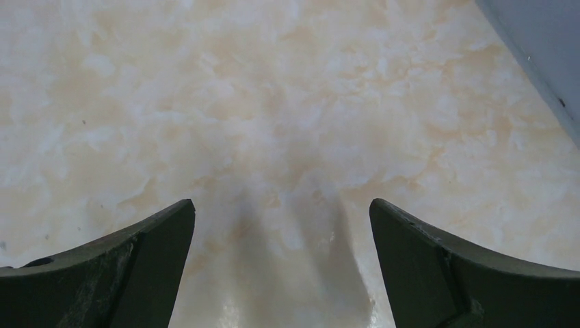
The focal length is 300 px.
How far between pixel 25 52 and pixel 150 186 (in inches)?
5.78

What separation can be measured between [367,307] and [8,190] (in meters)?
0.238

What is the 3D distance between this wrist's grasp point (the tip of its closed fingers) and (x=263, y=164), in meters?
0.055

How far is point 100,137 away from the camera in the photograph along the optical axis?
0.201 m

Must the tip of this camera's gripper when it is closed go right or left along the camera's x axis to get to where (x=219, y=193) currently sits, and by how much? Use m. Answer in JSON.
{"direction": "left", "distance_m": 0.042}

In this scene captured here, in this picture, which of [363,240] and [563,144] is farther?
[563,144]

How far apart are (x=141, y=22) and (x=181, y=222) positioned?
0.599 feet

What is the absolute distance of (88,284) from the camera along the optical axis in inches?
2.74

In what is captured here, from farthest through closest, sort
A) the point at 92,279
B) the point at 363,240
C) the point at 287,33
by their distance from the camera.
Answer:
the point at 287,33 → the point at 363,240 → the point at 92,279

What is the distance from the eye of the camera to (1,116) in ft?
0.667

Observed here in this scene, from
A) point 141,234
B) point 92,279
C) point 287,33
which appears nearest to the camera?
point 92,279

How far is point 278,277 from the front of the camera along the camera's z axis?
0.177 meters

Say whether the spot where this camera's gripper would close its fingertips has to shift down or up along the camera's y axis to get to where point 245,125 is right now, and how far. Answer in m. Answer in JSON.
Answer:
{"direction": "up", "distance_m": 0.049}

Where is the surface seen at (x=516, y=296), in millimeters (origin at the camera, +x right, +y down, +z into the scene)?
(43, 25, 56)

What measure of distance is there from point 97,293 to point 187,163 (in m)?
0.130

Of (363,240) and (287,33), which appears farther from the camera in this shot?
(287,33)

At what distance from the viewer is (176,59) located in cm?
21.9

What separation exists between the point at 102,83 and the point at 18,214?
0.101 metres

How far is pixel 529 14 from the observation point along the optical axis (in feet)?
0.756

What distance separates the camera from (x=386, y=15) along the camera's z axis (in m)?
0.236

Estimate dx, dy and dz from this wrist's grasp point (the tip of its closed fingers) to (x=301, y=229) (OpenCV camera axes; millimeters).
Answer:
(11, 19, 37)

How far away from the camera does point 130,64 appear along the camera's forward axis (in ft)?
0.713

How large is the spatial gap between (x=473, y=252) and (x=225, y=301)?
5.43 inches

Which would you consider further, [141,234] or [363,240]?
[363,240]

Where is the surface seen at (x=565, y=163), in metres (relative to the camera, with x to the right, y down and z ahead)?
(0.190, -0.002, 0.202)

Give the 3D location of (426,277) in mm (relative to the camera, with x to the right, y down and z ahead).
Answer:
(43, 35, 92)

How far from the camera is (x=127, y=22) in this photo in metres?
0.228
